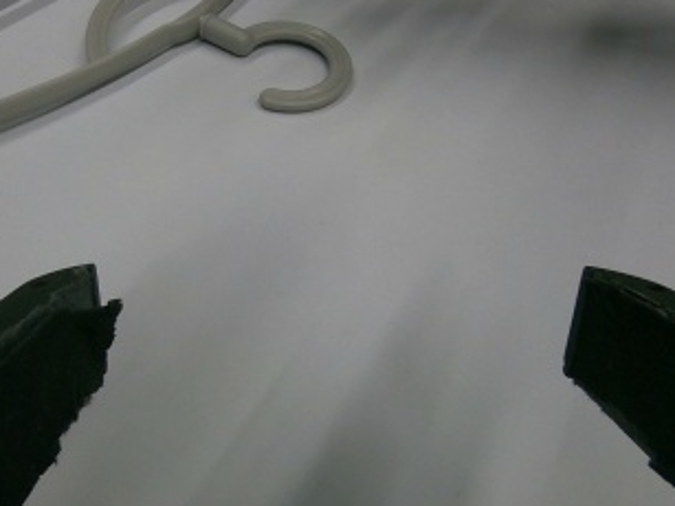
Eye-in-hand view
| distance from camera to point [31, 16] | 24.8 centimetres |
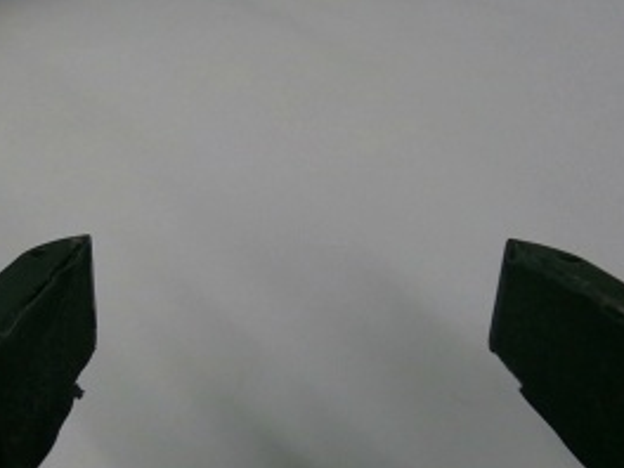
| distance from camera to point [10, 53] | 28.8 centimetres |
